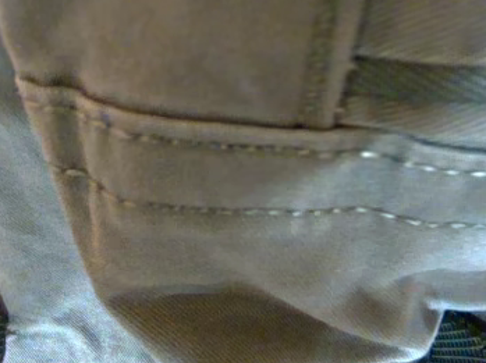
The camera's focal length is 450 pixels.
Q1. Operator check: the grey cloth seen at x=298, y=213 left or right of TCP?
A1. Right

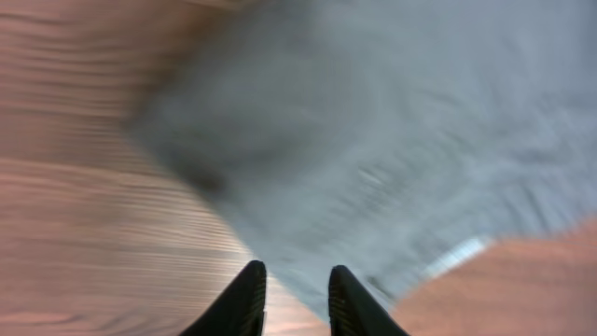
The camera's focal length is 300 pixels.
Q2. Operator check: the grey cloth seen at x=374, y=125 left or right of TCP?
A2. Right

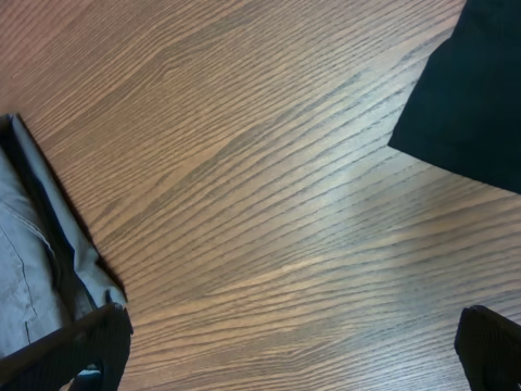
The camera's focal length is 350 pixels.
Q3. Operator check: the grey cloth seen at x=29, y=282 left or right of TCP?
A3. Left

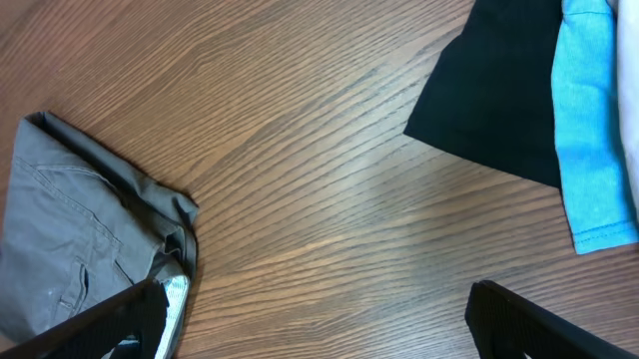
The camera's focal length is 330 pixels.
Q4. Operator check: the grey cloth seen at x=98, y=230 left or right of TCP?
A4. Left

